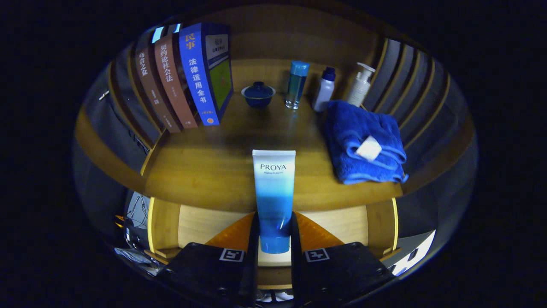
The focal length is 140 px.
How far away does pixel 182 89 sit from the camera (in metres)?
0.173

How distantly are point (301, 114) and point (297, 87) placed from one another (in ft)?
0.263

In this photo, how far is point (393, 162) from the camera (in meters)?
0.195

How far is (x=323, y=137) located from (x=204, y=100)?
0.252 m

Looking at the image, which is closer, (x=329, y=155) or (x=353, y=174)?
(x=353, y=174)

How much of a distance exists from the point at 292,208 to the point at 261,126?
19.2 centimetres

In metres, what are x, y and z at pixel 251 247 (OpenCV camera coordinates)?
(-0.016, 0.064, 0.072)

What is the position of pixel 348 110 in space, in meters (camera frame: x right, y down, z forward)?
(0.131, -0.104, 0.217)

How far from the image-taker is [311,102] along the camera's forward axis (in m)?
0.354

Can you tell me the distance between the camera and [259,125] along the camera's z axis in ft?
0.934

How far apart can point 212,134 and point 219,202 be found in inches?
6.29

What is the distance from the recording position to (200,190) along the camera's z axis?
19.5 cm

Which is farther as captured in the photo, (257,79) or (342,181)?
(257,79)

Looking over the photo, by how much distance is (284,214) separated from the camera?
0.396 ft

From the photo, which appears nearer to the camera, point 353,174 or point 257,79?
point 353,174

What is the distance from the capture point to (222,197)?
0.194 metres

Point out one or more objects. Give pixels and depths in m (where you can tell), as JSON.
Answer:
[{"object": "open drawer", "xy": [205, 224], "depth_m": 0.248}, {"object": "countertop", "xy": [213, 162], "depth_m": 0.227}, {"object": "blue-and-white tube", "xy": [274, 192]}, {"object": "lidded blue cup", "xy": [258, 94], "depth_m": 0.276}, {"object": "pump bottle", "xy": [360, 84], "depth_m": 0.239}, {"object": "folded blue towel", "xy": [363, 141], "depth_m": 0.189}]

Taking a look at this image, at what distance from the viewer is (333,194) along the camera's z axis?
8.37 inches
